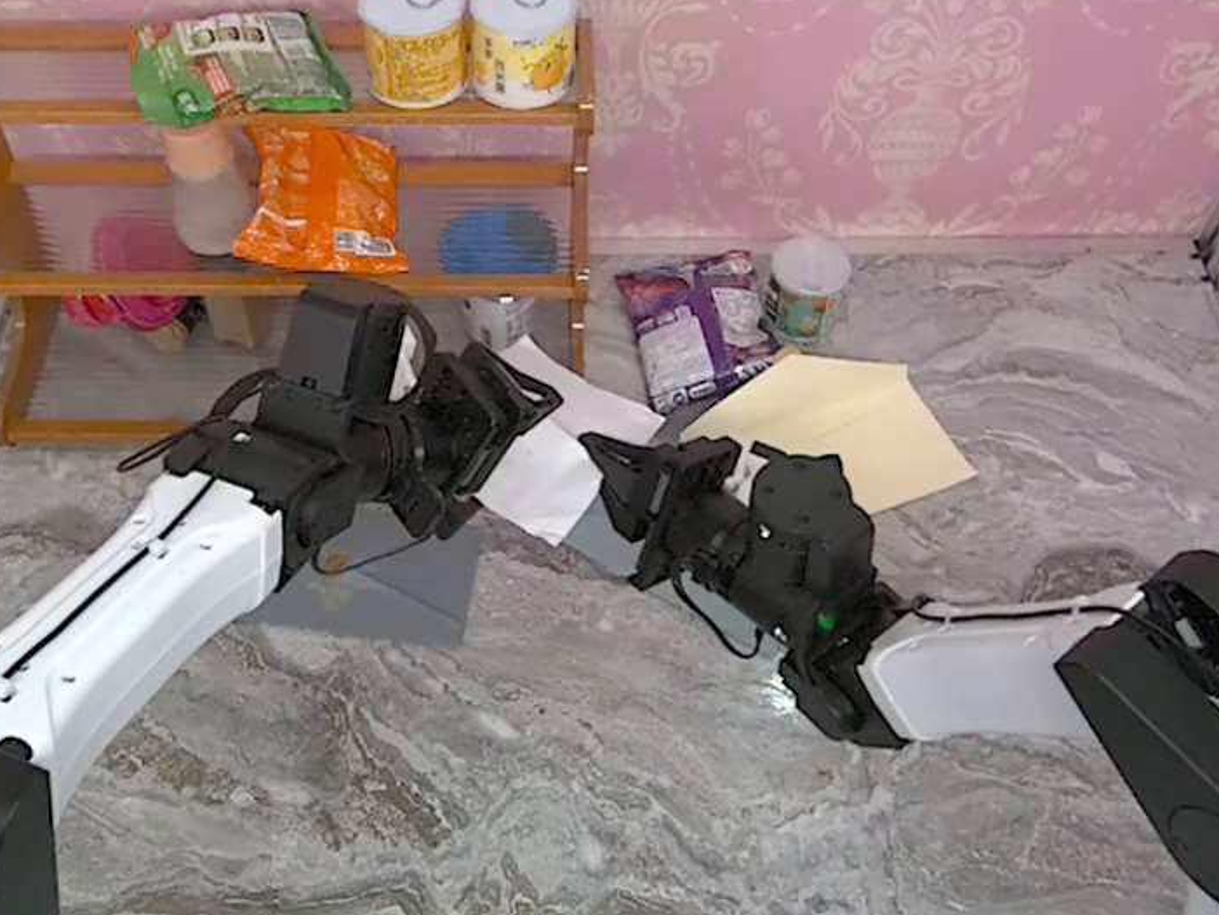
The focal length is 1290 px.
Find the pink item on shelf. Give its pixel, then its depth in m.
(124, 242), 1.049 m
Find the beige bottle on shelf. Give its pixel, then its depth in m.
(209, 195), 0.978 m
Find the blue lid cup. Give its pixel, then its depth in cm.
(491, 242), 108.0 cm
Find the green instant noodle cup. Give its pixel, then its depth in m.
(807, 275), 1.116 m
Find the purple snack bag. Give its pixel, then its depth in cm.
(701, 326), 111.6 cm
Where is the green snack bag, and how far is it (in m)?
(199, 70), 0.885 m
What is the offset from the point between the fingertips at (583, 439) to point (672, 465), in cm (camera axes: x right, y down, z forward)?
5.2, 1.1, -9.1
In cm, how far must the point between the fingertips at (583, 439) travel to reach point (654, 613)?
17.6
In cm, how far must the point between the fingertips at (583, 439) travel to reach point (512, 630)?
17.9
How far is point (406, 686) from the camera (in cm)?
94.8
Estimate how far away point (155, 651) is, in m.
0.534
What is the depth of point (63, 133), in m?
1.169
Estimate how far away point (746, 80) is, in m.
1.113
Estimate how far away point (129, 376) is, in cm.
113.8
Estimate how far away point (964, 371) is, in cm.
113.6
